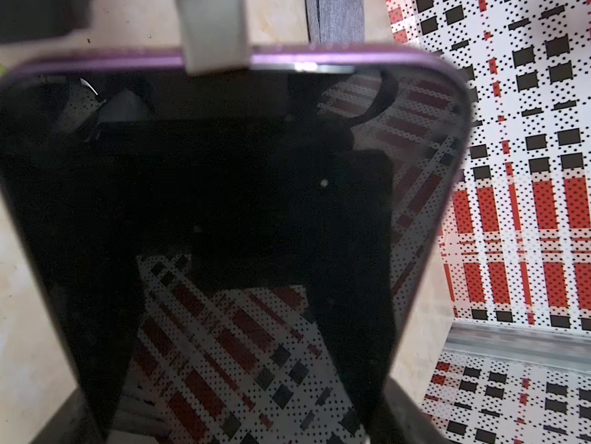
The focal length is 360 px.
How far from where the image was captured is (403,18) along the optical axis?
0.59 metres

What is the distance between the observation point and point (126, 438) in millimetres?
88

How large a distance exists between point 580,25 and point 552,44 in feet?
0.10

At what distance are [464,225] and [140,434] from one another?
2.112 ft

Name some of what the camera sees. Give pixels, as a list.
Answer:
- purple phone [214, 204]

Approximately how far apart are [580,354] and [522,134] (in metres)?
0.30

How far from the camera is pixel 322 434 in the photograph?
0.08 m

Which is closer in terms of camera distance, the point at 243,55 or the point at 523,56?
the point at 243,55

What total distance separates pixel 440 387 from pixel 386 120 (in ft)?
2.16

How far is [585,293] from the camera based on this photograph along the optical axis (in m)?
0.59

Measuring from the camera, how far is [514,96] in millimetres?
554

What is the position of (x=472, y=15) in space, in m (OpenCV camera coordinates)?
(0.240, -0.271, 0.544)

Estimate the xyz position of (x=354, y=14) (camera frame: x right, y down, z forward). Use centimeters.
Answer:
(5.4, -18.9, 35.8)

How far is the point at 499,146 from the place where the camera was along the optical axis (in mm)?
583

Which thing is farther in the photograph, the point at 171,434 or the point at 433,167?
the point at 171,434

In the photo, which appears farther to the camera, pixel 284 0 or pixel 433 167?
pixel 284 0

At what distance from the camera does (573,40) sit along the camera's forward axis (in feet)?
1.65

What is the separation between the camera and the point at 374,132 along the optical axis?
6.2cm
